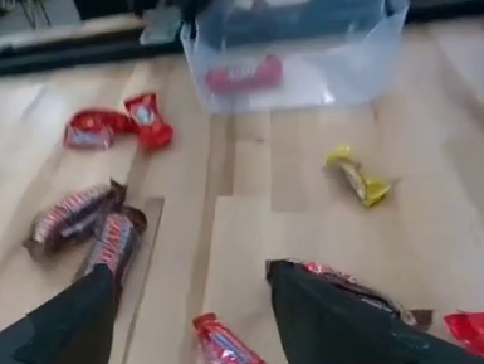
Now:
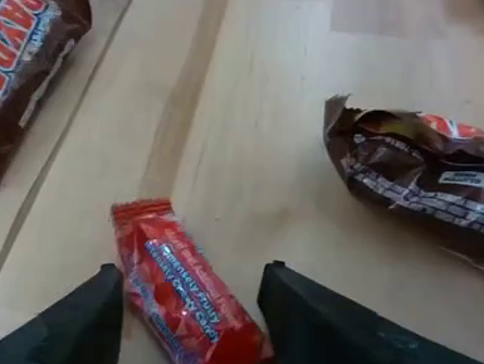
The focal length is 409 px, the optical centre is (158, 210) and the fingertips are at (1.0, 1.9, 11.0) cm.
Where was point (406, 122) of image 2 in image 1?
[298, 267]
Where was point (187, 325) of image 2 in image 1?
out of view
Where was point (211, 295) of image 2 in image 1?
[243, 351]
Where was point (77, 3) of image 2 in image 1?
[139, 217]
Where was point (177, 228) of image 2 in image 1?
[221, 325]
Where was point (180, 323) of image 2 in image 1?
out of view
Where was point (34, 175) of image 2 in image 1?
[132, 310]
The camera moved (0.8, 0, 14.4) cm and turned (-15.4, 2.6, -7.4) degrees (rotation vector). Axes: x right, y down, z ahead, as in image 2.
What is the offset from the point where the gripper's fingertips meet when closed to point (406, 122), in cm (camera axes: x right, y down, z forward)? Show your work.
In image 1: (298, 267)
Lens distortion: small
With the camera's turn undone = (298, 267) rotated by (15.4, -2.6, 7.4) degrees = (275, 173)
Disparity in x = 275 - 406 = -131 px
Pixels from centre = 275 - 158 = 117 px
Depth = (focal length · move right - pixels from centre · move ahead) / disparity = (409 · 0.8 - 117 · 14.4) / (-131) = (327.2 - 1684.8) / (-131) = -1357.6 / (-131) = 10.4 cm
Right of the camera = (x - centre x) · depth / focal length = (406 - 158) · 10.4 / 409 = 6.3 cm
Down from the camera = (y - centre y) · depth / focal length = (122 - 210) · 10.4 / 409 = -2.2 cm
Offset = (right, down, depth) - fingertips = (6.3, -2.2, 10.4) - (1.0, 1.9, 11.0) = (5.3, -4.1, -0.6) cm
Is that point where the fingertips would close? no
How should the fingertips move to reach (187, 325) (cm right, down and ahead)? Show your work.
In image 1: out of view, so can't triangulate
Estimated depth ≈ 9.4 cm
Right of the camera = (x - centre x) · depth / focal length = (187 - 158) · 9.4 / 409 = 0.7 cm
Down from the camera = (y - centre y) · depth / focal length = (325 - 210) · 9.4 / 409 = 2.6 cm
Offset = (right, down, depth) - fingertips = (0.7, 2.6, 9.4) - (1.0, 1.9, 11.0) = (-0.3, 0.7, -1.6) cm
Is that point where the fingertips would close? yes
